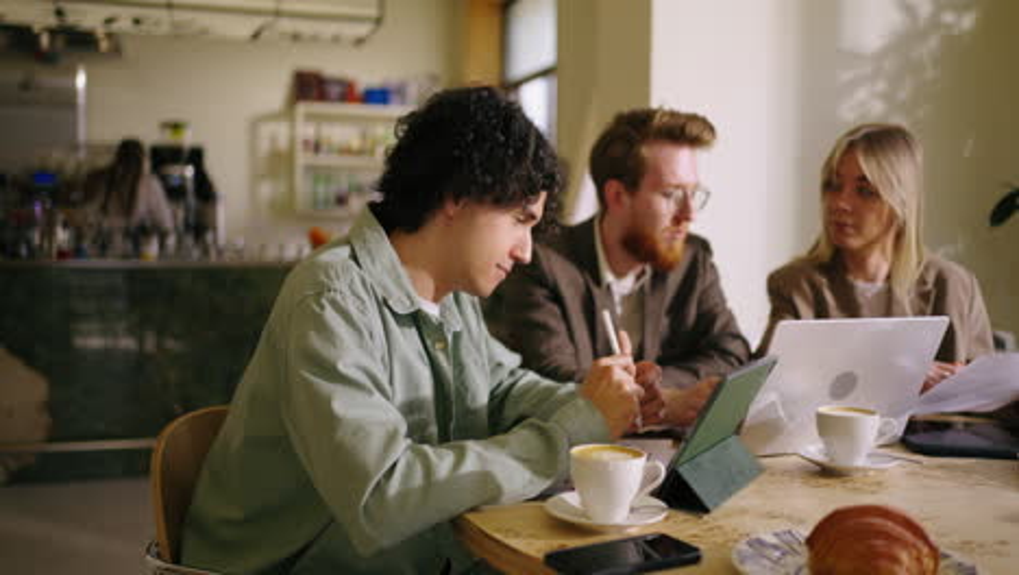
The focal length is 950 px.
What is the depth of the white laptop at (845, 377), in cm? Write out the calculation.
Opposite edges: (745, 441), (948, 320)
Actual size ≈ 34.7 cm
Size in pixels = √((948 - 745)² + (441 - 320)²) = 236 px
Distance from the camera = focal length · actual size / size in pixels = 950 · 34.7 / 236 = 139.7 cm
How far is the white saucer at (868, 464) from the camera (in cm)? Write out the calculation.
Opposite edges: (796, 454), (903, 461)
Actual size ≈ 15.2 cm
Size in pixels = √((903 - 796)² + (461 - 454)²) = 107 px
Distance from the camera = focal length · actual size / size in pixels = 950 · 15.2 / 107 = 135.0 cm
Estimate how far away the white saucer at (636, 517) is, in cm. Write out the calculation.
Opposite edges: (543, 506), (668, 513)
Actual size ≈ 14.1 cm
Size in pixels = √((668 - 543)² + (513 - 506)²) = 125 px
Distance from the camera = focal length · actual size / size in pixels = 950 · 14.1 / 125 = 107.2 cm
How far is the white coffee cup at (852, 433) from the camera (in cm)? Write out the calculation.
Opposite edges: (815, 425), (881, 425)
Actual size ≈ 8.9 cm
Size in pixels = 881 - 815 = 66 px
Distance from the camera = focal length · actual size / size in pixels = 950 · 8.9 / 66 = 128.1 cm
